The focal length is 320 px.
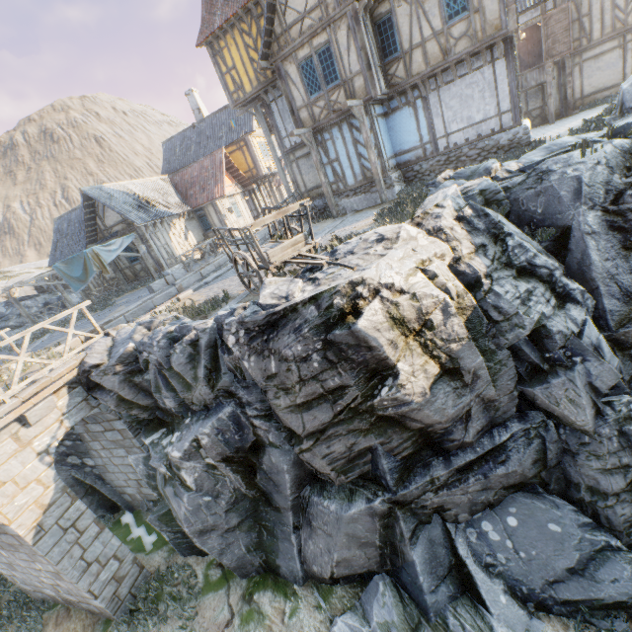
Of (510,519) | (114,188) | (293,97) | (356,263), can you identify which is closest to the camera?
(356,263)

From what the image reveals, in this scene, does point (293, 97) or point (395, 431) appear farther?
point (293, 97)

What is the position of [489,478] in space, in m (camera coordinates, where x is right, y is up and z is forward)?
(3.68, -3.45, 6.72)

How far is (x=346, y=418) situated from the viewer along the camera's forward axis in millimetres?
6324

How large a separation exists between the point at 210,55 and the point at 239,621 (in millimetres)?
22844

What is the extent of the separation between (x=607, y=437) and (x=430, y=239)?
5.41m

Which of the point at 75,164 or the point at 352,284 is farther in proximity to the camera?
the point at 75,164

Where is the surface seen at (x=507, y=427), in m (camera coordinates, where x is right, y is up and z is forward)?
(4.15, -2.41, 6.86)

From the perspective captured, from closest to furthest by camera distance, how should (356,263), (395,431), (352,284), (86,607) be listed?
(352,284) → (356,263) → (395,431) → (86,607)

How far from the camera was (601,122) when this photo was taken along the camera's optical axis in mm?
10531

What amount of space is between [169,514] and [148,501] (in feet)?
9.33

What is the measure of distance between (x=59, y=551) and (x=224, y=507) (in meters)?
3.87

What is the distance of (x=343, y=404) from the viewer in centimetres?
614

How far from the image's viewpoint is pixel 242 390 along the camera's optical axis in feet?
22.5

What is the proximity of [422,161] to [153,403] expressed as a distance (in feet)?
47.3

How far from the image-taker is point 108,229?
20469mm

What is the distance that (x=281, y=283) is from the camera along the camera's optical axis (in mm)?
6508

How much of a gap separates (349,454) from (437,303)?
3.58 meters

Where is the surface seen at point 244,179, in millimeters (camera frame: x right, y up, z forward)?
(-5763, 11010, 25438)

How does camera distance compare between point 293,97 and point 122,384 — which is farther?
point 293,97

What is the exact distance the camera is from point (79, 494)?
11.1 meters

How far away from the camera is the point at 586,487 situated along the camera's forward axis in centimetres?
669

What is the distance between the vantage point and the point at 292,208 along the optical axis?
23.3 feet
